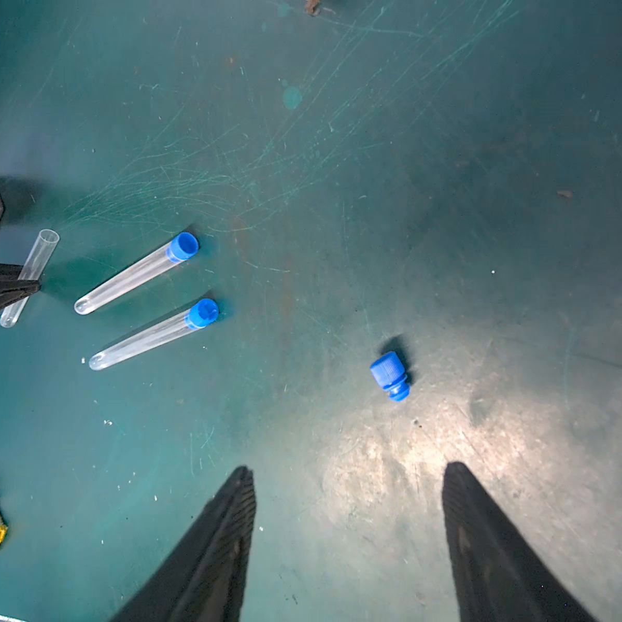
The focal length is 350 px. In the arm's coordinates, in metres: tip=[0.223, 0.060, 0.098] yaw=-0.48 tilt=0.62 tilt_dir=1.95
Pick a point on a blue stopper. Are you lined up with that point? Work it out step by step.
Blue stopper: pixel (387, 368)
Going straight down, the gripper lands at: (428, 386)
Error right in the image ≈ -0.018 m
Error up in the image ≈ 0.010 m
Image right, in the arm's axes = (cos(yaw), sin(yaw)) = (cos(-0.48), sin(-0.48)) = (0.887, -0.462)
Image up, in the arm's axes = (-sin(yaw), cos(yaw)) = (0.462, 0.887)
Move = error right · image right + error up · image up = -0.018 · (0.887, -0.462) + 0.010 · (0.462, 0.887) = (-0.011, 0.017) m
Goal = tip + move = (0.223, 0.060) + (-0.011, 0.017) = (0.212, 0.077) m
Length of the move = √((-0.011)² + 0.017²) = 0.02025 m
Lined up (within 0.02 m)? 0.02025 ≥ 0.02, so no
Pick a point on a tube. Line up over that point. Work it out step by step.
Tube: pixel (48, 238)
Going straight down, the gripper lands at: (428, 386)
Error right in the image ≈ -0.372 m
Error up in the image ≈ 0.077 m
Image right, in the arm's axes = (cos(yaw), sin(yaw)) = (cos(-0.48), sin(-0.48)) = (0.887, -0.462)
Image up, in the arm's axes = (-sin(yaw), cos(yaw)) = (0.462, 0.887)
Move = error right · image right + error up · image up = -0.372 · (0.887, -0.462) + 0.077 · (0.462, 0.887) = (-0.294, 0.240) m
Goal = tip + move = (0.223, 0.060) + (-0.294, 0.240) = (-0.071, 0.300) m
Length of the move = √((-0.294)² + 0.240²) = 0.380 m
Already lined up (within 0.02 m)? 0.380 ≥ 0.02, so no
